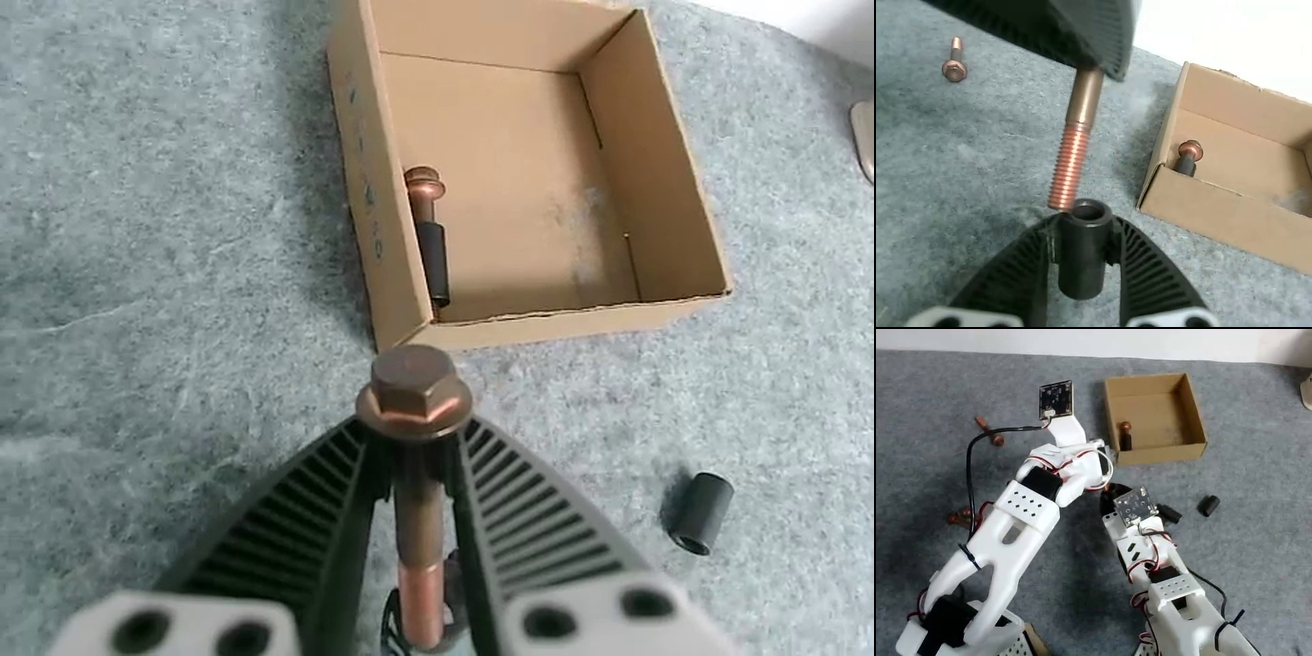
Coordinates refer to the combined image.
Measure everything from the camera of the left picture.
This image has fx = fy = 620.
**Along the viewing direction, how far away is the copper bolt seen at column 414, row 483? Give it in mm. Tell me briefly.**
Around 113 mm.

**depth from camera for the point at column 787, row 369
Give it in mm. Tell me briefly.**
348 mm from the camera.

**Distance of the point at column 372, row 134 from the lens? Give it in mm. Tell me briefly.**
Roughly 237 mm from the viewpoint.

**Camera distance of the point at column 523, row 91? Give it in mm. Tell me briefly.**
It's about 329 mm away.

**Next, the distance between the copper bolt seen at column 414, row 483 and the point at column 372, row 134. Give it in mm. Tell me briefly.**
About 162 mm.

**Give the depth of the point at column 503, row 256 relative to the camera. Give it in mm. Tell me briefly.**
293 mm, roughly.

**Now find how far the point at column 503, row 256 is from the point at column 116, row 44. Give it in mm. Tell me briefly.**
approx 186 mm

